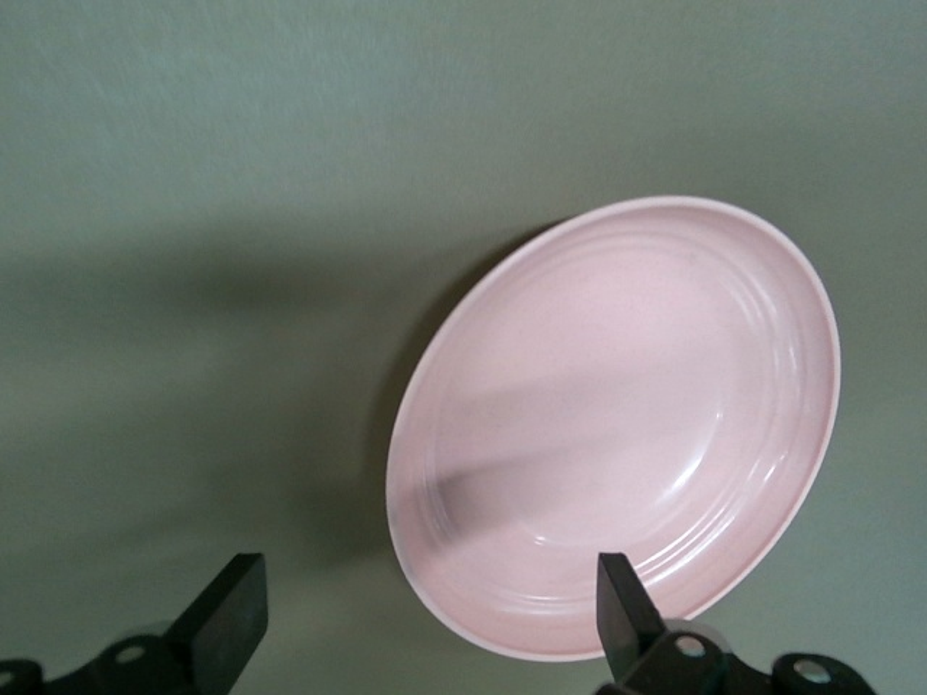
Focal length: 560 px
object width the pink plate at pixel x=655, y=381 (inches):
7.5
